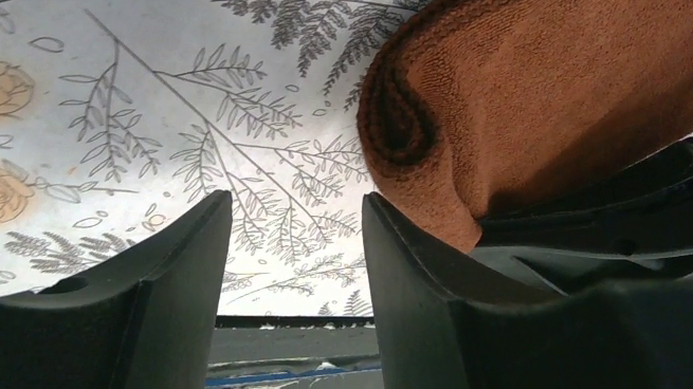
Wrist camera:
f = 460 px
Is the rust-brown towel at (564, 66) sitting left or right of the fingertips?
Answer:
right
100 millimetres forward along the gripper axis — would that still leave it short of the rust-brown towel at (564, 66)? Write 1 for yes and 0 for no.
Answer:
0
